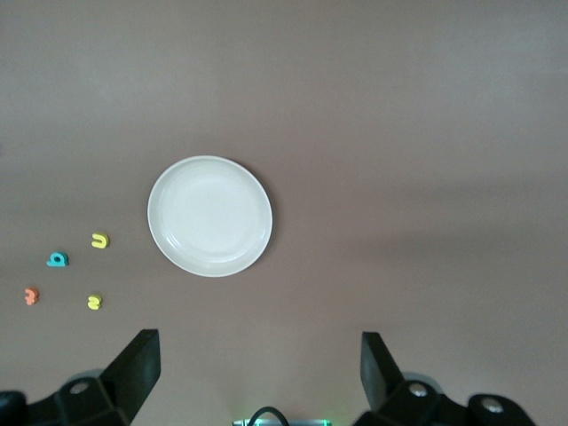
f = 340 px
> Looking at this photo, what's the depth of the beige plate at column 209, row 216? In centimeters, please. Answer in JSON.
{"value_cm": 56.3}
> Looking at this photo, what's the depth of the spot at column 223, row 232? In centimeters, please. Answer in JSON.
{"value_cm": 57.0}
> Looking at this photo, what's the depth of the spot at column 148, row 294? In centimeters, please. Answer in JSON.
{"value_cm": 61.3}
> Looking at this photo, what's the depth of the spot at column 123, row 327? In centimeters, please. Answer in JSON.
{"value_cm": 63.4}
